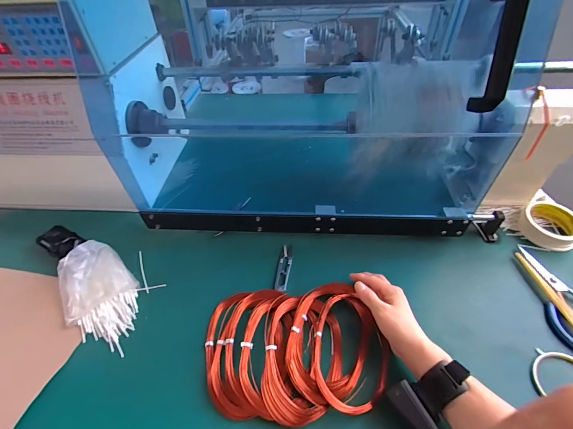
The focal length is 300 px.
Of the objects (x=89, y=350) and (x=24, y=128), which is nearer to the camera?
(x=89, y=350)

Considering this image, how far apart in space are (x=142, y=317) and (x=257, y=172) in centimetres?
47.4

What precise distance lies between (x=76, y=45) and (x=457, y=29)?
1066 mm

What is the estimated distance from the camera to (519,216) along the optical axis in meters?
0.611

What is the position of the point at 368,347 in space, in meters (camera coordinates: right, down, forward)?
(0.117, 0.191, 0.436)

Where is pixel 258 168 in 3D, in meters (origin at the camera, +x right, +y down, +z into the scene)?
(-0.078, -0.128, 0.838)

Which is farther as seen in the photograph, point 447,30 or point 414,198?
point 447,30

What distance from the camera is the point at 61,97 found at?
1.792 feet

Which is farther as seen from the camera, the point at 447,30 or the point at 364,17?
the point at 364,17

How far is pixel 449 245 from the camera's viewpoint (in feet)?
1.980

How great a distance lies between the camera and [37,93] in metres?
0.542

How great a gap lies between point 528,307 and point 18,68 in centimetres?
94.2

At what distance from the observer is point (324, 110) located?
32.22 inches

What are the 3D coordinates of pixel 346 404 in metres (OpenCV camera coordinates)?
(0.076, 0.241, 0.386)

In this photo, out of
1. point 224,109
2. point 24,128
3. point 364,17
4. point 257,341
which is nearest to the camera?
point 257,341

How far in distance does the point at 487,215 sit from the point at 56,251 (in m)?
0.821

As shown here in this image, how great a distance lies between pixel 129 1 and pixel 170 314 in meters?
0.583

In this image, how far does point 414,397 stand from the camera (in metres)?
0.364

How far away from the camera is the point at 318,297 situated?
1.605 ft

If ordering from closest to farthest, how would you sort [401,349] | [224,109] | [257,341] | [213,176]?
[401,349] < [257,341] < [213,176] < [224,109]

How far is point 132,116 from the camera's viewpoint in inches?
22.98

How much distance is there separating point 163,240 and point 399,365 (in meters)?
0.469

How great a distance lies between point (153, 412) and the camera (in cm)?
41.0
